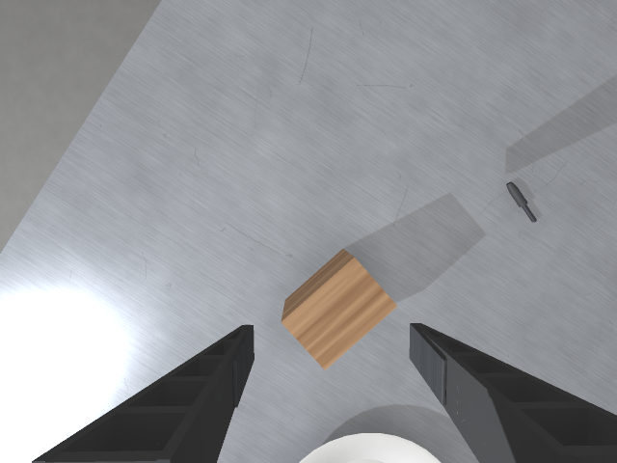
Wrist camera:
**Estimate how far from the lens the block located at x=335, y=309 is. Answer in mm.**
216

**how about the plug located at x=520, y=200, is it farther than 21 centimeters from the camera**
yep

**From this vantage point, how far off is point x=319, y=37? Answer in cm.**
26.4

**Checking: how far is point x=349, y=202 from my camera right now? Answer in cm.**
27.1

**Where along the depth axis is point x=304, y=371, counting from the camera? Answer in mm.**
278

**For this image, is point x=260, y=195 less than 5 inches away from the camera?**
nope

